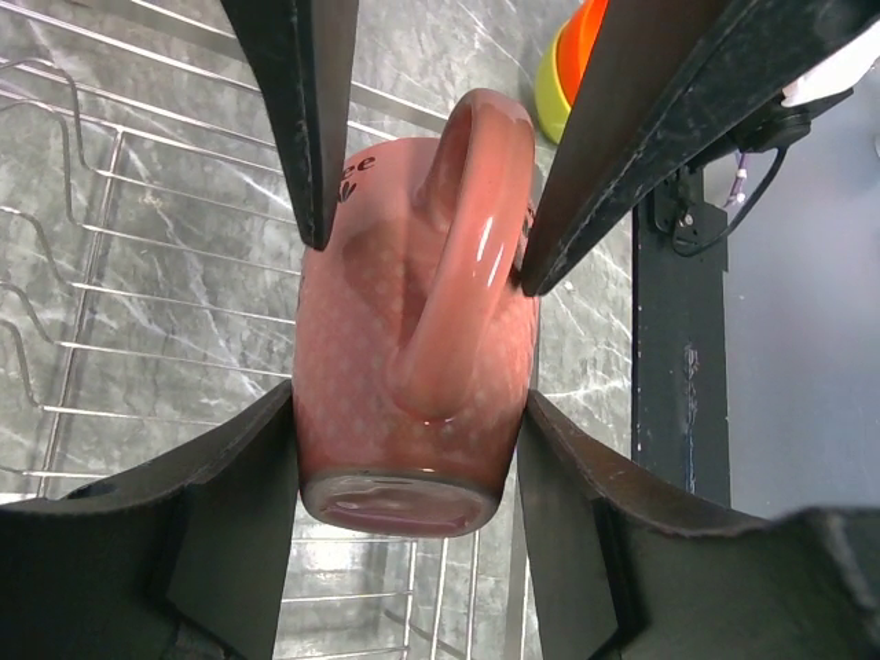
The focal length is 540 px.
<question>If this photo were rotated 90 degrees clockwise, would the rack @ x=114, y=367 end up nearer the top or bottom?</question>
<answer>top</answer>
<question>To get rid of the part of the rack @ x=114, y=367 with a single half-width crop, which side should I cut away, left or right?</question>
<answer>left</answer>
